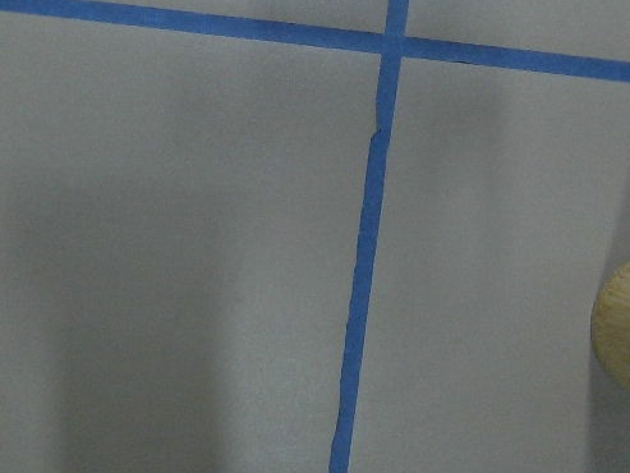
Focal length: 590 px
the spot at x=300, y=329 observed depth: 31.0 centimeters
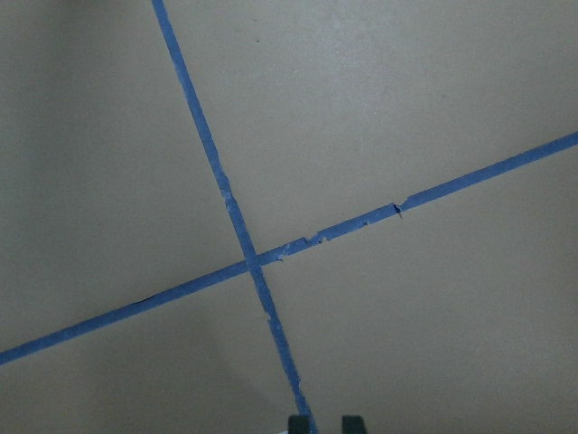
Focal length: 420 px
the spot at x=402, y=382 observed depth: 32.1 centimeters
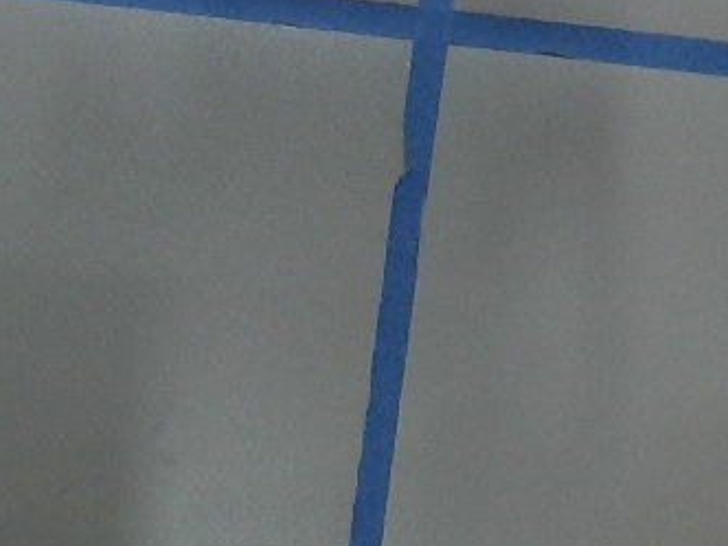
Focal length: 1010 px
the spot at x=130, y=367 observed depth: 29.9 centimeters
